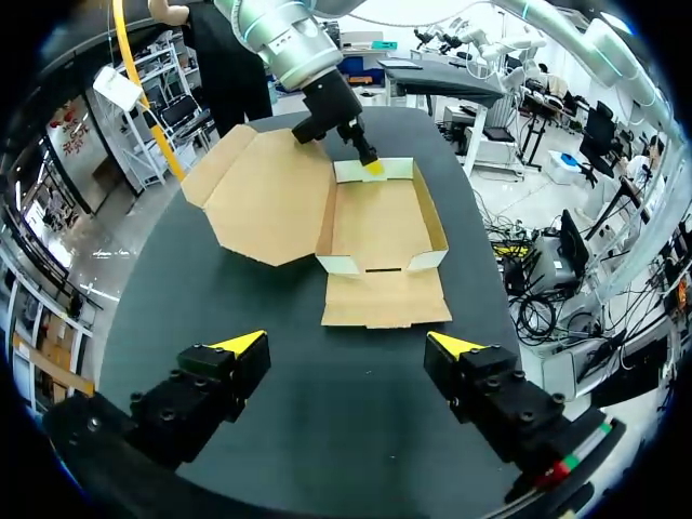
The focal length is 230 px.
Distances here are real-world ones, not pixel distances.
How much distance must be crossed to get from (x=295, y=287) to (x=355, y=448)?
0.203m

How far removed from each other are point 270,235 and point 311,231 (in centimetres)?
5.5

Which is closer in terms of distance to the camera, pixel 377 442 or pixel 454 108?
pixel 377 442

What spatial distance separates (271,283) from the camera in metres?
0.285

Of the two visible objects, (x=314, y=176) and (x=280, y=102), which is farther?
(x=280, y=102)

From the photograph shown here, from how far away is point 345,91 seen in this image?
0.252 m

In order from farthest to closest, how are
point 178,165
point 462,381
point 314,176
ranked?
point 178,165 → point 314,176 → point 462,381

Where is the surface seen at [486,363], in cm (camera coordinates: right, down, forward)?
(4.9, 3.9, 6.4)

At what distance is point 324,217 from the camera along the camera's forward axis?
310mm

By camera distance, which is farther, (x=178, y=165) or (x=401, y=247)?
(x=178, y=165)

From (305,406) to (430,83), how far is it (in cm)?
142.0

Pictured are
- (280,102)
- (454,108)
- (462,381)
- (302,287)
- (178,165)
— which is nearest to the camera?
(462,381)

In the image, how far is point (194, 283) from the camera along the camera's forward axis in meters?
0.296

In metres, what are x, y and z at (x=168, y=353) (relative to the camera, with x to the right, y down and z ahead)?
(-0.260, 0.144, 0.230)

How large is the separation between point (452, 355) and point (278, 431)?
210 millimetres

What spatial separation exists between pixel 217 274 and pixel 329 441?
27.1 centimetres

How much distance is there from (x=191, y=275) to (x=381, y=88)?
4.438 m

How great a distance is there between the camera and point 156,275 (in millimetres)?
314

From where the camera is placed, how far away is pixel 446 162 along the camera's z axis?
409 millimetres

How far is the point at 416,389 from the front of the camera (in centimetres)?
19.6

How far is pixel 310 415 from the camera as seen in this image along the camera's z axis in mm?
189

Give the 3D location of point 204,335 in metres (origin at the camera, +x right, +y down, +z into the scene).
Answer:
(-0.190, 0.109, 0.247)

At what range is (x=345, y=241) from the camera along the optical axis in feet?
1.019
